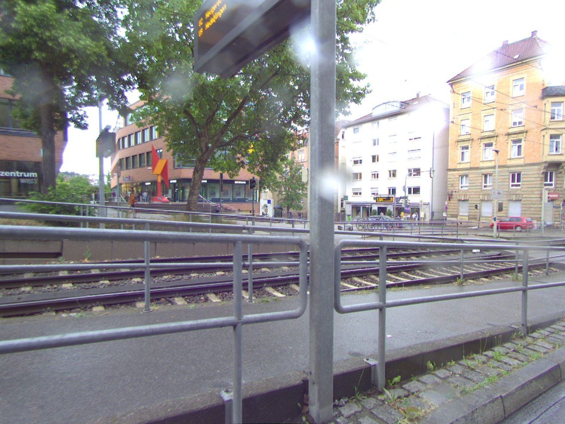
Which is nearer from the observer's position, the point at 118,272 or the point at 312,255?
the point at 118,272

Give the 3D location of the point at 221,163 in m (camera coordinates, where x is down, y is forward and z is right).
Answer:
(-3.58, 26.35, -4.64)

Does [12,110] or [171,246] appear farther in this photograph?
[12,110]

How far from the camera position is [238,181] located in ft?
157

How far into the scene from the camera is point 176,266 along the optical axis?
8164mm

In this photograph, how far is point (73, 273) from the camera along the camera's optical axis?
7.88 m

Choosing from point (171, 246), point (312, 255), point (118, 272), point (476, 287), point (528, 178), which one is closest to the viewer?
point (476, 287)

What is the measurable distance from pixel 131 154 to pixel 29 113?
4014 centimetres

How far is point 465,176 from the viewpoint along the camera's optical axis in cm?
4836

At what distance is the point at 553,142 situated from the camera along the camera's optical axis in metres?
41.5

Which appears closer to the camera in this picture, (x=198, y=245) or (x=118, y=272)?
(x=118, y=272)

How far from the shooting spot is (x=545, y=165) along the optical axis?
4156 centimetres

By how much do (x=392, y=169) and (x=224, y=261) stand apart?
186 feet

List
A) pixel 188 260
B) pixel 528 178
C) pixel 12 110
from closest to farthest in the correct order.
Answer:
1. pixel 188 260
2. pixel 12 110
3. pixel 528 178

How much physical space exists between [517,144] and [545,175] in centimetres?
490

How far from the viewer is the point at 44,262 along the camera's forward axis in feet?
28.0

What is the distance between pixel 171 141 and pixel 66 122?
718 centimetres

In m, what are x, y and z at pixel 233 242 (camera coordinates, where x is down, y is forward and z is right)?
(1.02, 11.85, -1.68)

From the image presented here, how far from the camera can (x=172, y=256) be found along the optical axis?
9.56 meters

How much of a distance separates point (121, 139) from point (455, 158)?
5073 cm

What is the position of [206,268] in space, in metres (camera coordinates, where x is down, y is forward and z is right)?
(1.34, 8.59, -1.91)

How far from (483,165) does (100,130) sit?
4861cm

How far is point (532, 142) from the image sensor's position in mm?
42052
